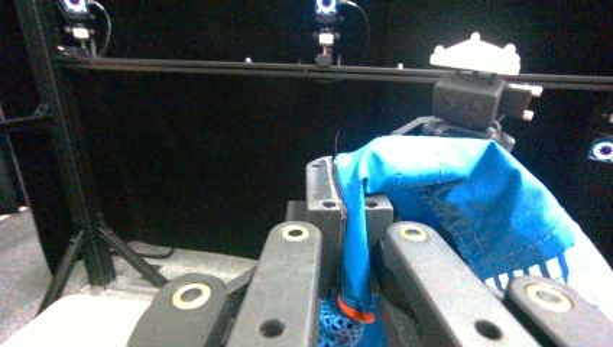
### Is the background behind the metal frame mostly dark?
Yes, it is mostly black.

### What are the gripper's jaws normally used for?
They are used to grasp and hold objects.

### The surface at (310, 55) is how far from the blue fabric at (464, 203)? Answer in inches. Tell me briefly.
45.0 inches or so.

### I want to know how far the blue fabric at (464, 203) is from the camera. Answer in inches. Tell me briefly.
3.8 inches, roughly.

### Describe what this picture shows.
A dark gripper holds a piece of bright blue fabric above a light surface, with a black frame carrying small lit devices against a dark background.

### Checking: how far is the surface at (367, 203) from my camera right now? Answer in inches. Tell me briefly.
Maybe 3.4 inches.

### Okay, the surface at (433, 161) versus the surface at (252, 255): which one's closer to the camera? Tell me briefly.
The surface at (433, 161) is closest.

